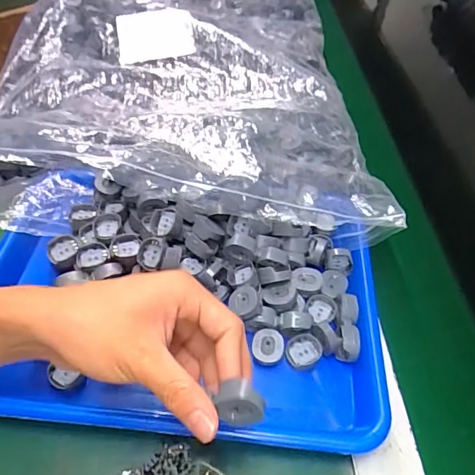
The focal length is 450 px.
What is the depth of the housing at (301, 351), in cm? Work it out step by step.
Opposite edges: (285, 351), (322, 351)
True size ≈ 3.0 cm
Apparent size = 322 - 285 = 37 px
Distance from the camera = focal length × true size / apparent size = 450 × 3.0 / 37 = 36.5 cm
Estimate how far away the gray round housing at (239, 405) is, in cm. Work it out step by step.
Opposite edges: (213, 402), (265, 402)
True size ≈ 2.8 cm
Apparent size = 265 - 213 = 52 px
Distance from the camera = focal length × true size / apparent size = 450 × 2.8 / 52 = 24.2 cm
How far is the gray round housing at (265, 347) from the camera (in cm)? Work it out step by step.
Opposite edges: (267, 328), (267, 366)
True size ≈ 3.1 cm
Apparent size = 366 - 328 = 38 px
Distance from the camera = focal length × true size / apparent size = 450 × 3.1 / 38 = 36.7 cm
